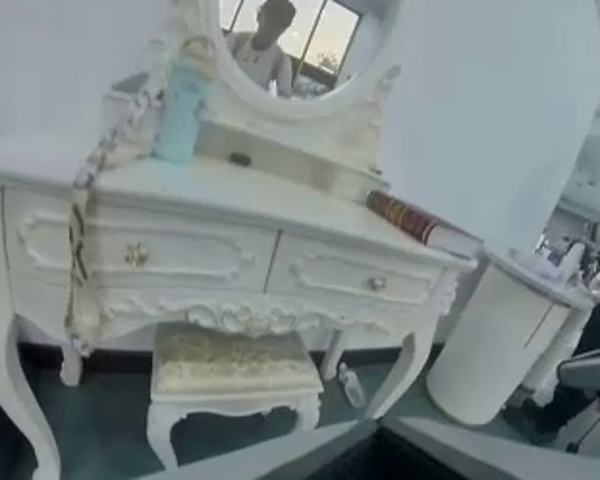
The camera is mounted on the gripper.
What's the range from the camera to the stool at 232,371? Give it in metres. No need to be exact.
I'd estimate 0.56 m.
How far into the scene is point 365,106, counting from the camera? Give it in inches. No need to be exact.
Depth: 30 in.
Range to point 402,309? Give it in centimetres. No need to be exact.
That's 57 cm.
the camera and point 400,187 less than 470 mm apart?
no
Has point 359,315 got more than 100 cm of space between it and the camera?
no
